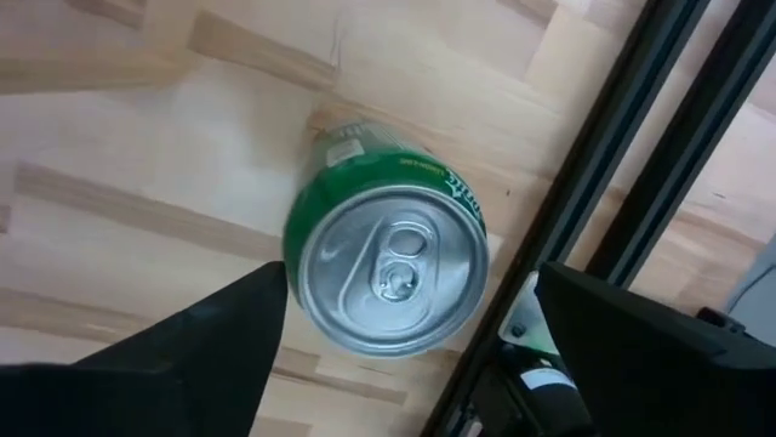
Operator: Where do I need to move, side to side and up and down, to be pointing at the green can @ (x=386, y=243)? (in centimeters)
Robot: left 1.1, up 1.0
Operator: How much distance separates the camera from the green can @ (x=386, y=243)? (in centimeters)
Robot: 11.0
